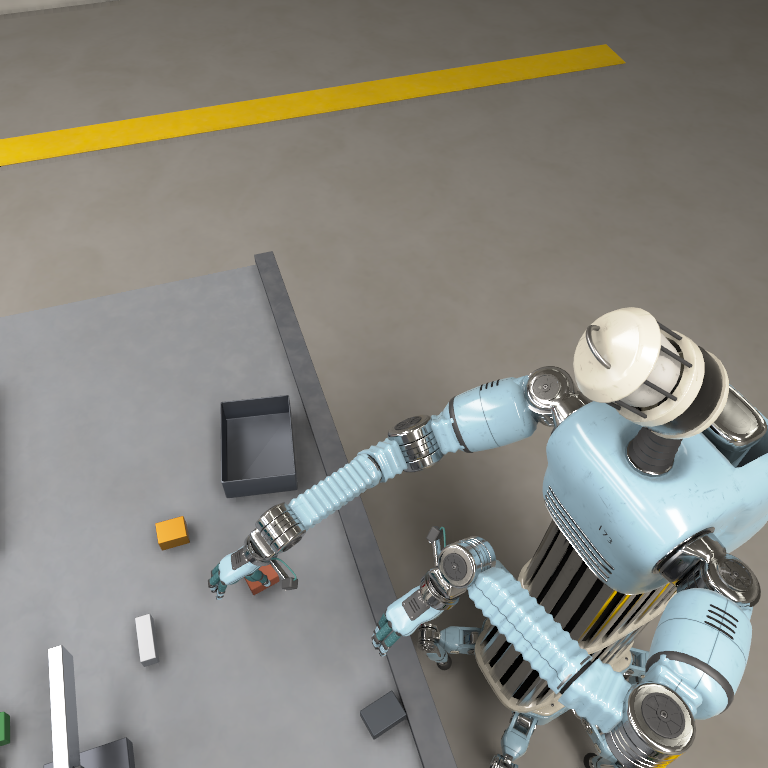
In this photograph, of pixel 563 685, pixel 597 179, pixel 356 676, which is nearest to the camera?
pixel 563 685

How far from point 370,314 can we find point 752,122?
2682 mm

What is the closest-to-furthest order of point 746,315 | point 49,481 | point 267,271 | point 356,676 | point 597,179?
point 356,676
point 49,481
point 267,271
point 746,315
point 597,179

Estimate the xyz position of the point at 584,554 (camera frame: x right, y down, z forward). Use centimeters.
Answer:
(36.6, 31.1, 131.5)

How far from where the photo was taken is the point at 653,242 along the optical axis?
136.59 inches

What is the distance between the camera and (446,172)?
3789 millimetres

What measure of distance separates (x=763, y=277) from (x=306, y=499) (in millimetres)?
2872

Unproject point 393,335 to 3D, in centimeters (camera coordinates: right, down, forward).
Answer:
(4.0, -20.6, 306.2)

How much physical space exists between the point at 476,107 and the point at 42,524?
349.4 cm

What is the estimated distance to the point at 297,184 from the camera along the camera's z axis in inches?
145.74

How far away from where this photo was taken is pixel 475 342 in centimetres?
304.6

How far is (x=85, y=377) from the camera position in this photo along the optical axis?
180.7cm

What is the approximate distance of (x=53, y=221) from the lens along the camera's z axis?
3485mm

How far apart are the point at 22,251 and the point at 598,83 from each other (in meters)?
3.382

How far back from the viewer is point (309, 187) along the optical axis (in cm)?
368.8

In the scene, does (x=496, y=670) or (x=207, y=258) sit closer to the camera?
(x=496, y=670)

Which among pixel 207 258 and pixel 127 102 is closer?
pixel 207 258

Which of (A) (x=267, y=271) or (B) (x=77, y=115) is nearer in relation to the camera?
(A) (x=267, y=271)

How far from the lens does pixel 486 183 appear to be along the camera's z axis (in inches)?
147.10

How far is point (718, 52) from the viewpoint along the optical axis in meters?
4.648

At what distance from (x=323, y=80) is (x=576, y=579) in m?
3.692

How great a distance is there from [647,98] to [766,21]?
4.797 ft

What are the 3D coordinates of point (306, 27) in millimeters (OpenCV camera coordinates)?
(-512, -2354, 4756)
